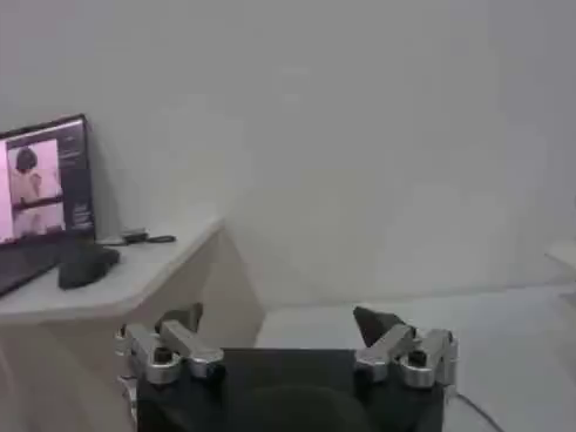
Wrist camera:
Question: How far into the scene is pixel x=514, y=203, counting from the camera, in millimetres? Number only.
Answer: 670

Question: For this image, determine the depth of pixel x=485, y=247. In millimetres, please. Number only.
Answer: 690

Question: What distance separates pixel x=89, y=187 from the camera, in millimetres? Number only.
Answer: 721

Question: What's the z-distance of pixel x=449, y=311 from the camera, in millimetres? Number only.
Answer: 655

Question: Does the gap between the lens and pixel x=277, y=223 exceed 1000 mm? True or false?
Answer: false

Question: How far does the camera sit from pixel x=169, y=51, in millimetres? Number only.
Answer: 689

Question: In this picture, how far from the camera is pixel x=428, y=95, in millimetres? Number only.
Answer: 650

